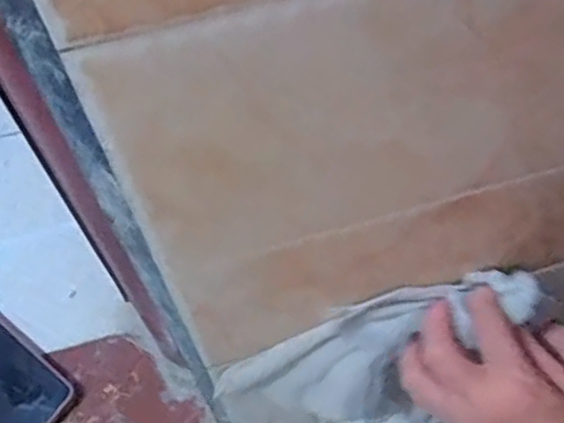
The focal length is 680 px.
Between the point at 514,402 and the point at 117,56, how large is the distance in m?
0.302

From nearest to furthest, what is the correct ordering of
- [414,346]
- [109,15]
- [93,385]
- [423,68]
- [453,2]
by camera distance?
[109,15] → [453,2] → [423,68] → [414,346] → [93,385]

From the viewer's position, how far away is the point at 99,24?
0.182m

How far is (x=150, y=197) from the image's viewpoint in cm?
25.9

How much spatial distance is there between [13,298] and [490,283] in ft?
1.662

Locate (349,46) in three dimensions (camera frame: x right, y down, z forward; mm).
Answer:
(21, -52, 216)

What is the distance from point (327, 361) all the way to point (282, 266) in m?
0.107

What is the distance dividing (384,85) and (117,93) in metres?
0.092

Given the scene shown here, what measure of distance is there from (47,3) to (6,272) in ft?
2.011

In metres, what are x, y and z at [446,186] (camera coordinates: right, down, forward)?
(0.077, -0.012, 0.319)

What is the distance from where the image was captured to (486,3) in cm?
21.7

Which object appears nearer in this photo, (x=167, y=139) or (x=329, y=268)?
(x=167, y=139)

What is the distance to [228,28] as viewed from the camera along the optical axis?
196 mm

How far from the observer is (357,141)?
0.262 metres

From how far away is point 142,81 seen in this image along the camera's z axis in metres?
0.202

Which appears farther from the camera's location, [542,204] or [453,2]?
[542,204]

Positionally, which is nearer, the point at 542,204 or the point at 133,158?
the point at 133,158

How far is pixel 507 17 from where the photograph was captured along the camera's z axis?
0.741 feet

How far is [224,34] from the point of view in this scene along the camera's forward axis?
0.197 m

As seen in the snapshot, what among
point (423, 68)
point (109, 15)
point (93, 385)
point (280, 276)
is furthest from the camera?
point (93, 385)

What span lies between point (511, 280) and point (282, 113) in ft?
0.834

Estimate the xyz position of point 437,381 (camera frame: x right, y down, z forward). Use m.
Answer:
(0.090, 0.099, 0.397)

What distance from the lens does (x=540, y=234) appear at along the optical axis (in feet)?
1.328
